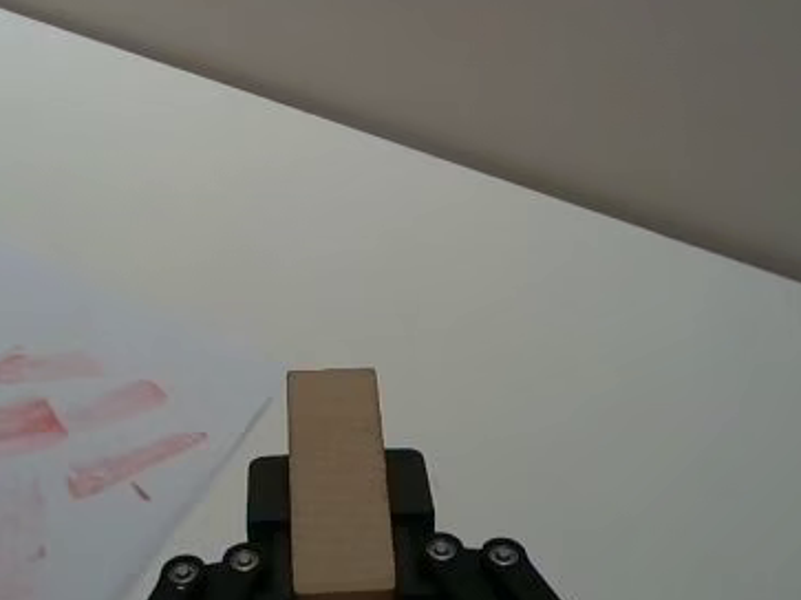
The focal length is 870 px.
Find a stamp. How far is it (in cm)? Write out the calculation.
Position in the image: (338, 504)
Endpoints: (289, 510), (388, 505)
Apparent size = √((388 − 289)² + (510 − 505)²) = 99 px
True size ≈ 1.7 cm
Depth = focal length × true size ÷ apparent size = 870 × 1.7 ÷ 99 = 14.9 cm
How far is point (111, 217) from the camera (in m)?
0.345
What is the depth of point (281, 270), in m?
0.331
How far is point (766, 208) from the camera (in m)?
0.340
